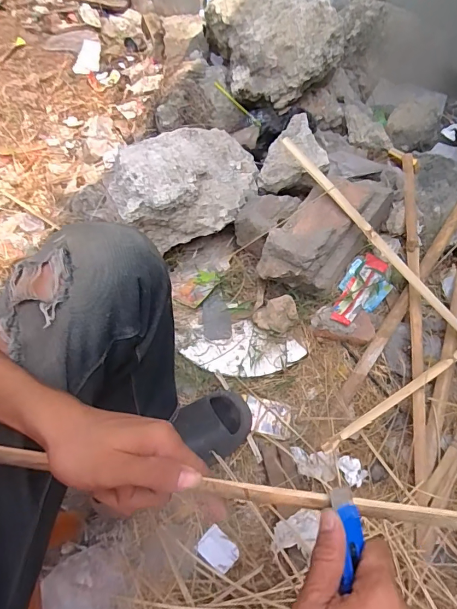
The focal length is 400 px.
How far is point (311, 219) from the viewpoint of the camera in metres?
0.86

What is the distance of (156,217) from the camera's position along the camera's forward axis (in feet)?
2.75

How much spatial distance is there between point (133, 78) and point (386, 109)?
77.3 cm

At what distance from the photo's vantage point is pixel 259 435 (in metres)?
0.79

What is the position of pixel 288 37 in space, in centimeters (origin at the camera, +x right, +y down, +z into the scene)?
(15.3, -64.6, 98.2)

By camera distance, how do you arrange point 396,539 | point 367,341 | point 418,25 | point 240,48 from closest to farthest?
point 396,539
point 367,341
point 240,48
point 418,25

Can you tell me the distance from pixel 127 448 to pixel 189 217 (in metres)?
0.63

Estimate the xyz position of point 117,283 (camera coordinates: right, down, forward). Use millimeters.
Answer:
(-103, -19, 404)

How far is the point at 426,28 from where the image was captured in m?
1.17

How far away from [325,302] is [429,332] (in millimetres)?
240

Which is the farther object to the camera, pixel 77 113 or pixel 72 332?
pixel 77 113

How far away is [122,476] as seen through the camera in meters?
0.30

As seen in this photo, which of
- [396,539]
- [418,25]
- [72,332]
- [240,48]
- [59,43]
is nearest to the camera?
[72,332]

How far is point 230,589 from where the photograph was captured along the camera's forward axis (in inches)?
24.94

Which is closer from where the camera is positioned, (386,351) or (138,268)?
(138,268)

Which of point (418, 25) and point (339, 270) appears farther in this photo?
point (418, 25)

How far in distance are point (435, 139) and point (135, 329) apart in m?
1.06

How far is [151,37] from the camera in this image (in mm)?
1383

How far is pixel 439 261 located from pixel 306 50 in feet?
2.00

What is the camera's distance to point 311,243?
80.1 centimetres

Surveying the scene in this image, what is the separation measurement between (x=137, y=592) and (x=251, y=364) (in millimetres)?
430

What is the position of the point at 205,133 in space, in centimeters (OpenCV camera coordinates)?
(-4.6, -40.2, 97.6)

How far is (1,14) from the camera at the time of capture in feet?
4.57
